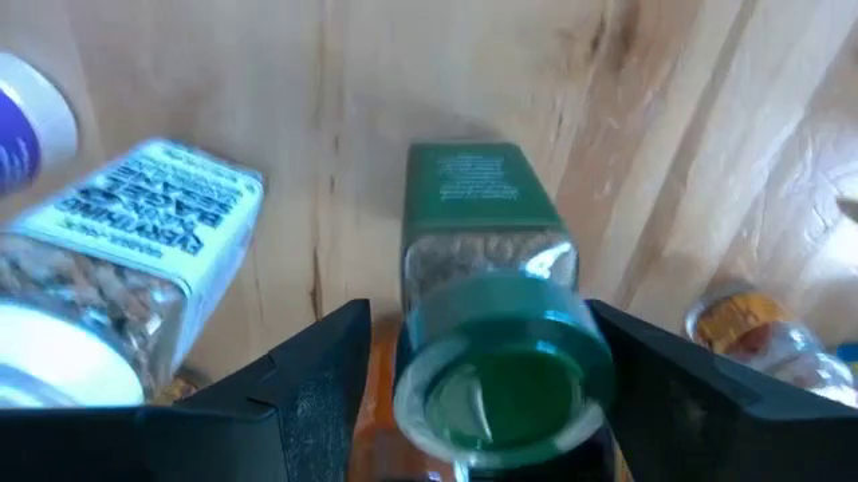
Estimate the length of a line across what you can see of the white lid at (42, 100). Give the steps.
Real size: about 1.4 cm
Opposite edges: (23, 112), (58, 92)
Apparent size = sqrt((58 - 23)^2 + (112 - 92)^2) = 40 px
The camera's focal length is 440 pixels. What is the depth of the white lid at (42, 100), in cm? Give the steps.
Distance from the camera = focal length * real size / apparent size = 440 * 1.4 / 40 = 15.4 cm
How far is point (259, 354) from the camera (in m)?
0.222
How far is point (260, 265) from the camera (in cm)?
19.4
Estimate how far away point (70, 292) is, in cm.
9.3
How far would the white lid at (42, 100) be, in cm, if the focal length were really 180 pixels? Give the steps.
Distance from the camera = focal length * real size / apparent size = 180 * 1.4 / 40 = 6.3 cm
